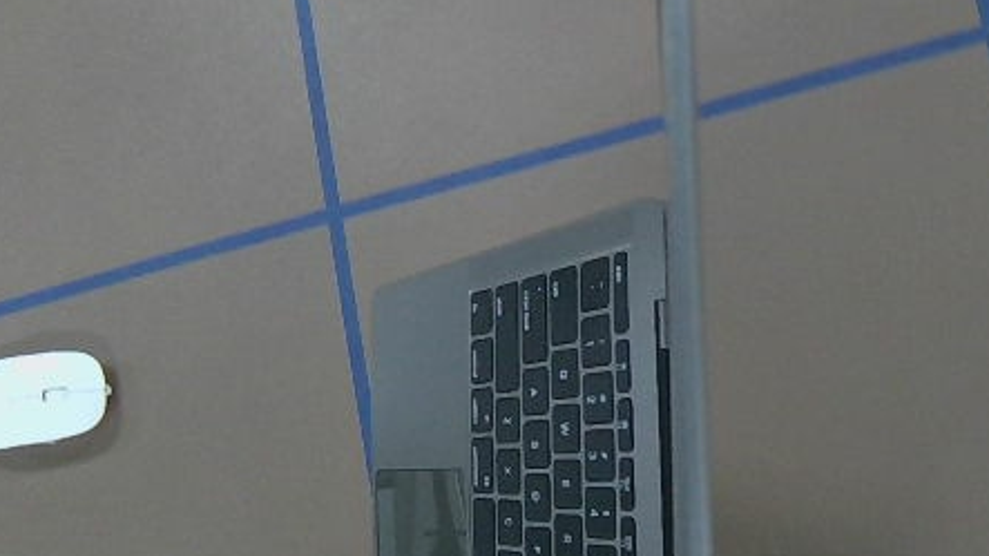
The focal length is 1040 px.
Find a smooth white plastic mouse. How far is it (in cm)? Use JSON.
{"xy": [41, 398], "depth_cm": 61.0}
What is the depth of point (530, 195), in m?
0.570
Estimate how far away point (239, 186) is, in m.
0.606
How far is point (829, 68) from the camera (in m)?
0.536
